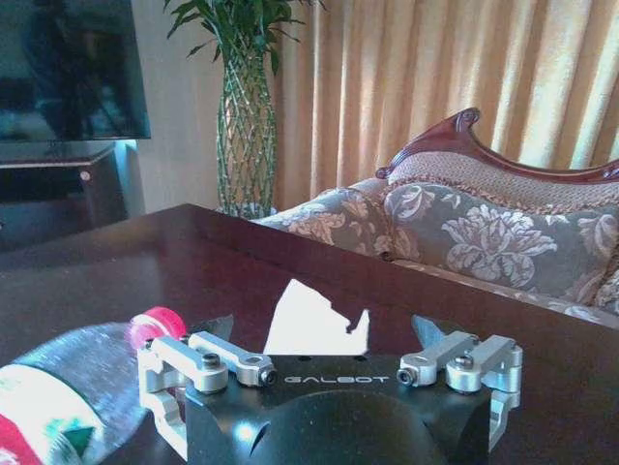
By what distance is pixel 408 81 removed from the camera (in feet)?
6.554

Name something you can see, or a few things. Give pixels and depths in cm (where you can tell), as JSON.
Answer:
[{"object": "white paper scrap", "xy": [315, 318]}, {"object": "bottle", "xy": [68, 387], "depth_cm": 16.6}]

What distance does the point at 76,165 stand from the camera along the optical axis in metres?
1.851

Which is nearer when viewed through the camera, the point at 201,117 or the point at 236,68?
the point at 236,68

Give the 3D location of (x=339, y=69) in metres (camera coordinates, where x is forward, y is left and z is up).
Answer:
(2.194, -0.200, 0.961)

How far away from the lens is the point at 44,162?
1837 millimetres

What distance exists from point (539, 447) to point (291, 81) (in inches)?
97.08

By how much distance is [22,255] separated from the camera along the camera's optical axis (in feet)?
1.393

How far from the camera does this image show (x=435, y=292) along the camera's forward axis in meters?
0.351

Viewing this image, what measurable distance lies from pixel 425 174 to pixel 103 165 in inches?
65.88

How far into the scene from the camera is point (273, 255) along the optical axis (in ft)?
1.378

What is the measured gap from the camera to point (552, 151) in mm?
1685

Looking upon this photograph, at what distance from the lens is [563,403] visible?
0.221 metres

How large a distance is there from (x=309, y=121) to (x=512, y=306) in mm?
2229

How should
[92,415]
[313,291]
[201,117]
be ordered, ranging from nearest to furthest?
[92,415] < [313,291] < [201,117]

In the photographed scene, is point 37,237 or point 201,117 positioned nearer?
point 37,237

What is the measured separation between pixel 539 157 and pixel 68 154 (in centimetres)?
235.2

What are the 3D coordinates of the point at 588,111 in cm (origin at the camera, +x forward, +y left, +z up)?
(157.5, -118.6, 51.4)
